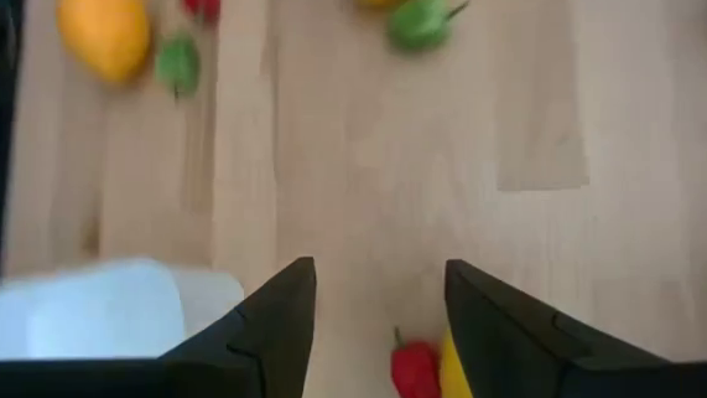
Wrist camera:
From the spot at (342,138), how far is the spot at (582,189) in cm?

14.6 centimeters

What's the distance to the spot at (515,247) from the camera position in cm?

23.4 centimeters

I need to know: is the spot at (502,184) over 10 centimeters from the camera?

Yes

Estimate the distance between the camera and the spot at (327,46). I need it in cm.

27.5 centimeters

